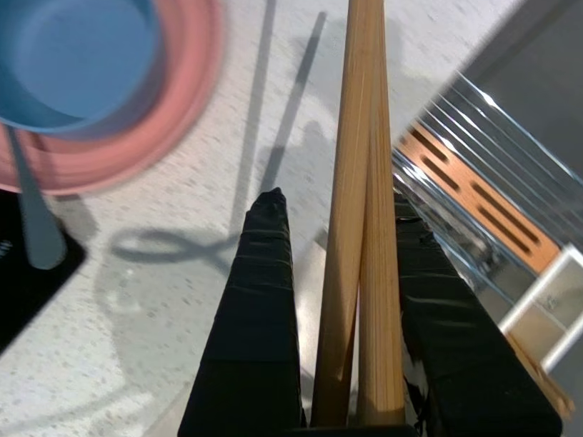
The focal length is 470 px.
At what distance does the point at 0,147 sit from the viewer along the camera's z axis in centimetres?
29.3

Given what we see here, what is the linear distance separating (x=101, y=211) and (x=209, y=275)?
0.082 metres

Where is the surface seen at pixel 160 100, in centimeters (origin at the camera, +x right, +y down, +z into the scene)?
(-8.6, -7.7, 30.3)

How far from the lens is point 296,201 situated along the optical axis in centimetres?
29.9

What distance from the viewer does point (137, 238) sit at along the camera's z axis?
0.980ft

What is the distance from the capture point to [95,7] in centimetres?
30.4

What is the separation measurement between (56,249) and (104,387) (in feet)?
0.305

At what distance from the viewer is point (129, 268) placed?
29.7 cm

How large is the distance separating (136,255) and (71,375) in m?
0.085

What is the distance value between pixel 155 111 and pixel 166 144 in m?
0.027

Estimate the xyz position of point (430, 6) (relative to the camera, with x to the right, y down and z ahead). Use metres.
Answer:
(0.091, -0.140, 0.308)

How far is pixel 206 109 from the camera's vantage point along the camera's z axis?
30.5cm

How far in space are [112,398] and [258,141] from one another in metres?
0.189

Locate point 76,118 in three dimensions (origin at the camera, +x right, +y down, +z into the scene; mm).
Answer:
(-139, -64, 302)

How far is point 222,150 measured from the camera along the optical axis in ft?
0.993

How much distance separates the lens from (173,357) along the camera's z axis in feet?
0.955

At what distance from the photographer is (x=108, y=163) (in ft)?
0.960

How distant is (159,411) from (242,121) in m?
0.193
